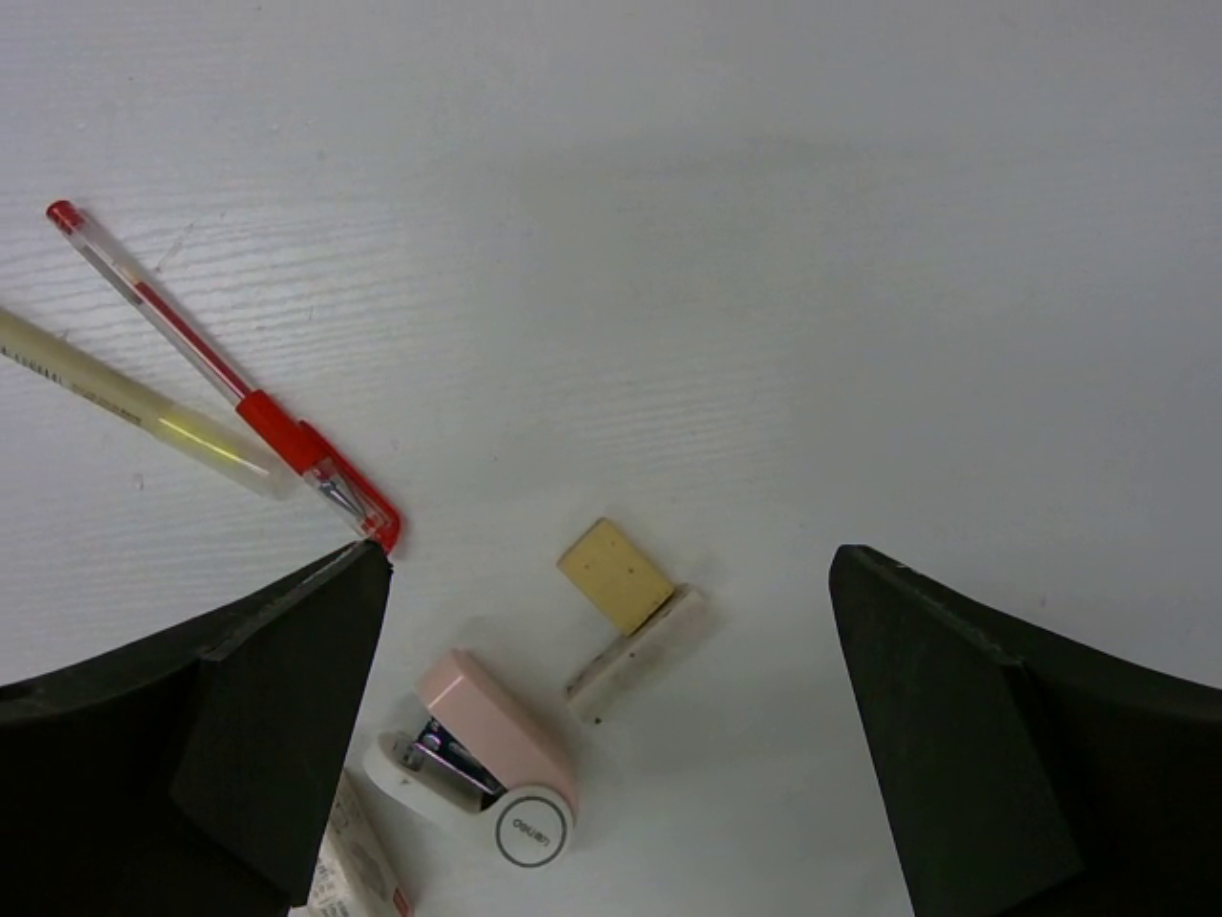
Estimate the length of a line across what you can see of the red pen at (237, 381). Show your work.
Real size ≈ 14.6 cm
Endpoints: (59, 203), (397, 541)
Size in pixels = √((397 - 59)² + (541 - 203)²) = 478 px
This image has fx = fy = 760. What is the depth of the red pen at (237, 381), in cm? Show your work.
Depth = focal length · real size / size in pixels = 760 · 14.6 / 478 = 23.2 cm
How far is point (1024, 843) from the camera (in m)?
0.080
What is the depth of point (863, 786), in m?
0.254
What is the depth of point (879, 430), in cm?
25.6
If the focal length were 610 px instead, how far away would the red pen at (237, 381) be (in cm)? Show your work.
Depth = focal length · real size / size in pixels = 610 · 14.6 / 478 = 18.6 cm
